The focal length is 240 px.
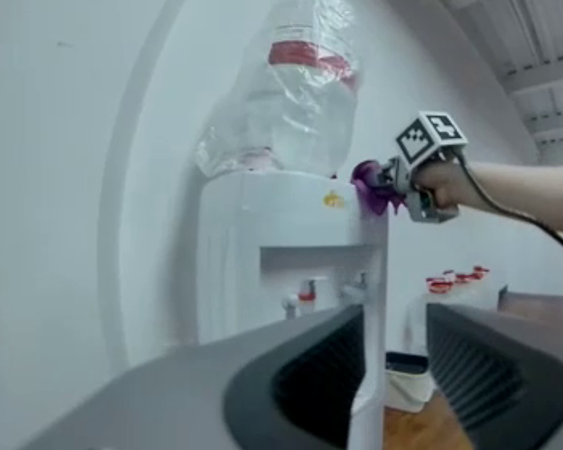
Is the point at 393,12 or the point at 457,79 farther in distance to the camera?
the point at 457,79

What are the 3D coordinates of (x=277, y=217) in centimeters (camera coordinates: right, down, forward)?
(-0.6, -0.9, 33.3)

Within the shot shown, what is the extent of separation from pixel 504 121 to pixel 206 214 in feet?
10.549

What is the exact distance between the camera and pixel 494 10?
1087mm

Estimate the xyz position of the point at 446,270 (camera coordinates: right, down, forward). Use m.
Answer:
(0.952, 0.316, 1.228)

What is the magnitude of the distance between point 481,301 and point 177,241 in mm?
1401

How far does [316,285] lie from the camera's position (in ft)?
1.340

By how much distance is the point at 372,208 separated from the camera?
0.415 metres

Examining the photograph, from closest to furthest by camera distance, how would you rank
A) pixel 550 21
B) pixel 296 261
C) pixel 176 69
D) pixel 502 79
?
pixel 296 261, pixel 176 69, pixel 550 21, pixel 502 79

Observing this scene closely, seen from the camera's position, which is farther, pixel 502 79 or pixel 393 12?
pixel 502 79

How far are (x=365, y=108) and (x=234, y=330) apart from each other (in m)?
0.992

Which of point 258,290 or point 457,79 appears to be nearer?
point 258,290

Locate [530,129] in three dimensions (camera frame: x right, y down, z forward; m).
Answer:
(4.088, -1.574, 2.425)

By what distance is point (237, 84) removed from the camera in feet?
1.459

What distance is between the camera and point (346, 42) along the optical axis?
1.331 feet

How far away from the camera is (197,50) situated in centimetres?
65.4

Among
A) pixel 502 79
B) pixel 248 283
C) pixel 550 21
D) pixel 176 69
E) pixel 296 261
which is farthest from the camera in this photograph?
pixel 502 79

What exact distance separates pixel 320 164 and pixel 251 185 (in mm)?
178

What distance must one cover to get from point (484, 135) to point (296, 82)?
218.4 cm

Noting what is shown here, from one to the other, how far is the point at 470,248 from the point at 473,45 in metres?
2.142

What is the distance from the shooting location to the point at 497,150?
169.9 centimetres

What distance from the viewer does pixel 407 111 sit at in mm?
1073

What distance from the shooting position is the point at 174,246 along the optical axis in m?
0.669
